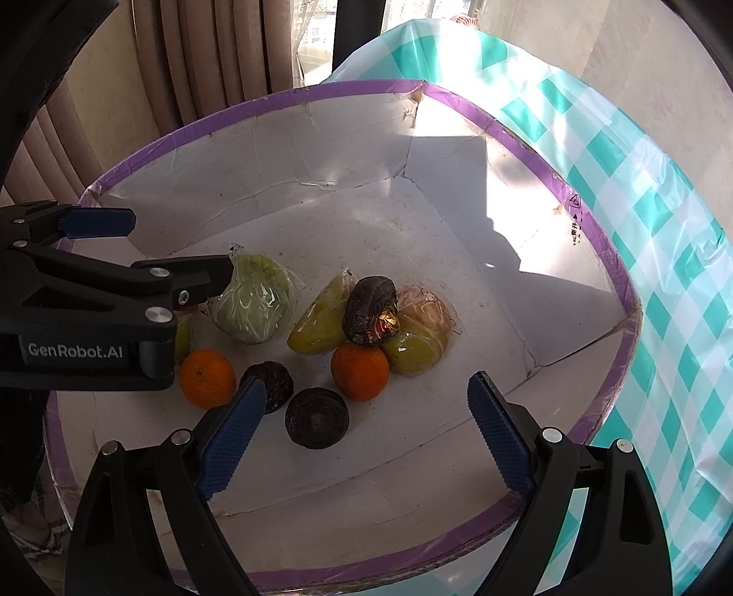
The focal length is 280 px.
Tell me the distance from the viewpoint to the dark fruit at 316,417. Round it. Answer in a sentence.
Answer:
Along the camera's viewing axis, the dark fruit at 316,417 is 16 cm out.
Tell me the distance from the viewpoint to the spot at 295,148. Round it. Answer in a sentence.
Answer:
Along the camera's viewing axis, the spot at 295,148 is 21 cm out.
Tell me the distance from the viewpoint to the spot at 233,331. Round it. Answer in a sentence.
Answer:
Along the camera's viewing axis, the spot at 233,331 is 18 cm out.
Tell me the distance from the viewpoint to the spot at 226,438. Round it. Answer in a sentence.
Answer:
Along the camera's viewing axis, the spot at 226,438 is 7 cm out.
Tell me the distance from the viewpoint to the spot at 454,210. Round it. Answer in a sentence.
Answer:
Along the camera's viewing axis, the spot at 454,210 is 24 cm out.
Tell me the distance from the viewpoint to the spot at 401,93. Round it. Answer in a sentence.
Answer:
Along the camera's viewing axis, the spot at 401,93 is 19 cm out.
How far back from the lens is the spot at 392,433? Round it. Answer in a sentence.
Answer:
The spot at 392,433 has a depth from the camera of 18 cm.
